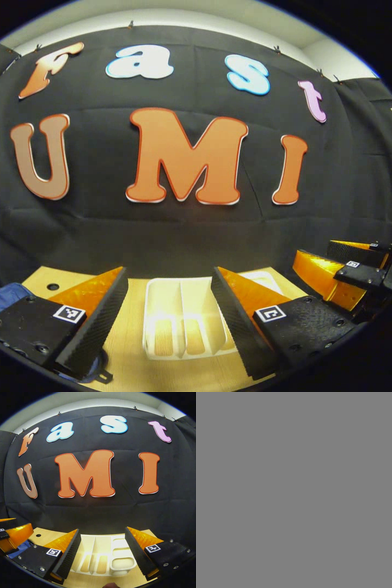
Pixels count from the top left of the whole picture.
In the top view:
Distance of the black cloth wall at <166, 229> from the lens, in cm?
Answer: about 56 centimetres
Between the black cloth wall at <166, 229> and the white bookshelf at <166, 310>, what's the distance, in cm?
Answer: about 31 centimetres
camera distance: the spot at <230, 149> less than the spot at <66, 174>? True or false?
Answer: false
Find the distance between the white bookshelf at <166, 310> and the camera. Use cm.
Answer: about 40 centimetres
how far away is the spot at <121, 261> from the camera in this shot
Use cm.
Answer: about 57 centimetres
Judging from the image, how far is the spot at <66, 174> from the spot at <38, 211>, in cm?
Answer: about 25 centimetres
